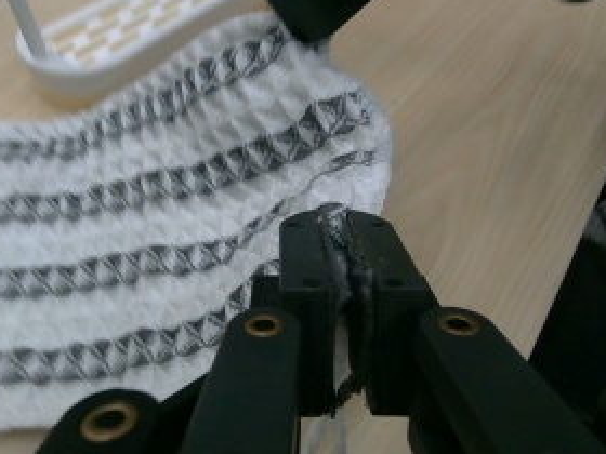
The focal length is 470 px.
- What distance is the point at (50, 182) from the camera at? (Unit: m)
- Roughly 0.206 m.
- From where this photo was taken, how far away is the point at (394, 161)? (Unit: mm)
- Roughly 234 mm.
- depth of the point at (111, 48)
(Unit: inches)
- Roughly 10.0 in.
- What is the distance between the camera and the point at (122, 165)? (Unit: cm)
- Roughly 20.8 cm.
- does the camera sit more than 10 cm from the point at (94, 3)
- Yep.
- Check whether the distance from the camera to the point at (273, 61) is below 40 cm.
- Yep.
